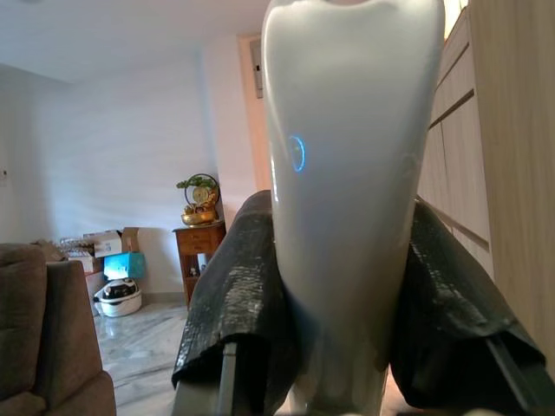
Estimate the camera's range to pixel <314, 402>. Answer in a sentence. That's 7.4cm.
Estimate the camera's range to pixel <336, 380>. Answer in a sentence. That's 6.6cm.
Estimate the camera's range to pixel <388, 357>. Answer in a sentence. That's 6.6cm.
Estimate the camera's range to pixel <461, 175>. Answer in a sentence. That's 95.3cm.
